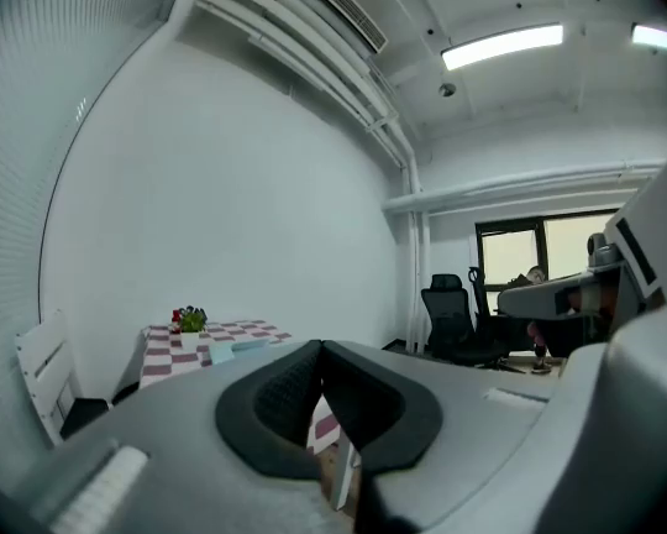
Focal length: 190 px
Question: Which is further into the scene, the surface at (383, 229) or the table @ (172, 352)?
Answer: the surface at (383, 229)

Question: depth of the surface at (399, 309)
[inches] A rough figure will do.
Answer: 107 in

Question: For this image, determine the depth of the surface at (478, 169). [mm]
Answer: 1934 mm

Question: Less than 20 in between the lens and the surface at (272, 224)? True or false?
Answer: false

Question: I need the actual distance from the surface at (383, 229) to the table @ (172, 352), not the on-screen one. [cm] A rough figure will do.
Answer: 245 cm

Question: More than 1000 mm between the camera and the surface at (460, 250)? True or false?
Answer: true

